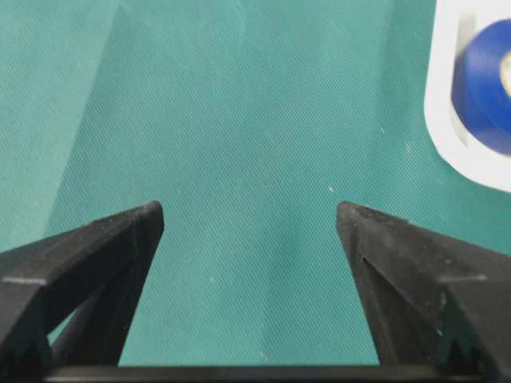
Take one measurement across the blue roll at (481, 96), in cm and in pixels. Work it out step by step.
Physical size: about 5.9 cm
Edges: (481, 30), (481, 141)
Apparent size = 141 - 30 = 111 px
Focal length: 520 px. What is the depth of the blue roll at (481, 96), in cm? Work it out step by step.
Depth = focal length * physical size / apparent size = 520 * 5.9 / 111 = 27.6 cm
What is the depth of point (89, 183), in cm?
24.2
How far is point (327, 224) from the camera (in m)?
0.25
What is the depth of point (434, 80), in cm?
23.8
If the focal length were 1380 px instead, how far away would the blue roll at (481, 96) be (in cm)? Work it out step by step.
Depth = focal length * physical size / apparent size = 1380 * 5.9 / 111 = 73.4 cm
